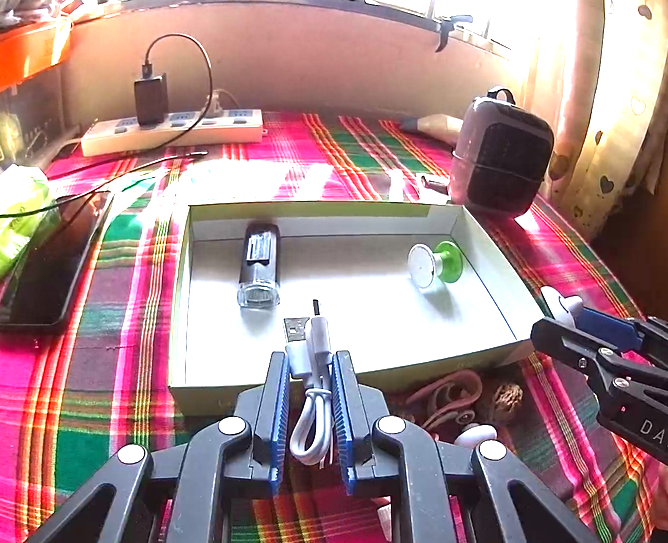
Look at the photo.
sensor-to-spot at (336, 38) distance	46.3 cm
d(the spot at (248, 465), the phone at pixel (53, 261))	24.7 cm
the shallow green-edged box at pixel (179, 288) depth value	17.4 cm
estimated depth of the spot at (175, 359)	14.5 cm
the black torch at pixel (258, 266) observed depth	20.7 cm
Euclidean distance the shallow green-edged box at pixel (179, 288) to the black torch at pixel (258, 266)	5.4 cm
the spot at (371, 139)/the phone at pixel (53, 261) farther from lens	the spot at (371, 139)
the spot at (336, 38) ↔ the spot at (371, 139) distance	20.2 cm
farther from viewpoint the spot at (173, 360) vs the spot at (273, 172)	the spot at (273, 172)
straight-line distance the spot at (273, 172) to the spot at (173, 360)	24.8 cm
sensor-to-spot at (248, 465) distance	6.6 cm
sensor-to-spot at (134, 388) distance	15.4 cm
